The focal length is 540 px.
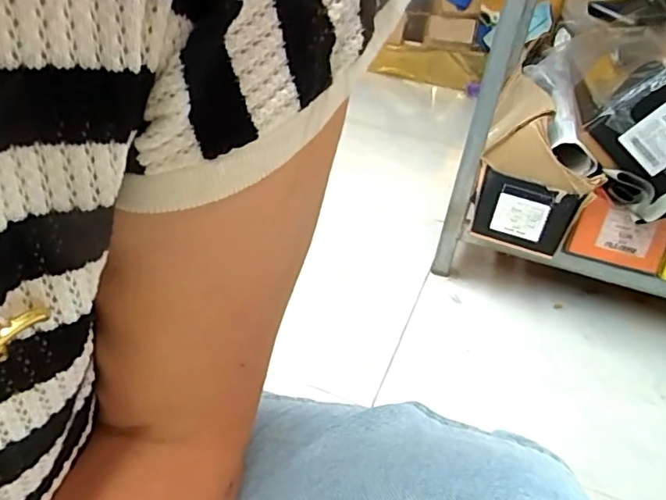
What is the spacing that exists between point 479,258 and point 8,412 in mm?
1311

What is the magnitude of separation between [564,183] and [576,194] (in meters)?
0.03

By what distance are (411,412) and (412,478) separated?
49mm

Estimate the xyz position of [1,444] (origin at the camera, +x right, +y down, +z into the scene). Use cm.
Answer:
(-8.7, 5.1, 14.1)

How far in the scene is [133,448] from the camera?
0.21m

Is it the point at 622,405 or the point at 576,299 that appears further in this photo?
the point at 576,299

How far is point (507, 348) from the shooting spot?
1.10 metres

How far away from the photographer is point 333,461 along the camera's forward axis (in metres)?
0.24

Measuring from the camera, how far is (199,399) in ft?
0.69

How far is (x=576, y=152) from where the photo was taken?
3.527 ft

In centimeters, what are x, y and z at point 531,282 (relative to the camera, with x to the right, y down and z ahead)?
(47.8, 7.8, 130.0)

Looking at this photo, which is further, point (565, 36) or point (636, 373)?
point (565, 36)

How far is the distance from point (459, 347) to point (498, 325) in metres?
0.16

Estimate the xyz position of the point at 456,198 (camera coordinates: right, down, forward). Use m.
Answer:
(0.277, -0.117, 1.212)

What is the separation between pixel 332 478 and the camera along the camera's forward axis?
0.754 ft

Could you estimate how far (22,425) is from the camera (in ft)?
0.47

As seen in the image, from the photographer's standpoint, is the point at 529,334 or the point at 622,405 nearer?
the point at 622,405

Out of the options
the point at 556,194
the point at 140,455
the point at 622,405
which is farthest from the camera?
the point at 556,194

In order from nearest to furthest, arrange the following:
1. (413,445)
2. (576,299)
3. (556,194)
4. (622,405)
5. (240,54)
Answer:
(240,54) → (413,445) → (622,405) → (556,194) → (576,299)

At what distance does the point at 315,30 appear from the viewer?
0.485 feet

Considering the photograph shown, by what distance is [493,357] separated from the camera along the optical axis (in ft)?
3.43

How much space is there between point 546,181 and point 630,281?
31.6 cm

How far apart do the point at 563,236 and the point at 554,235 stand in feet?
0.06
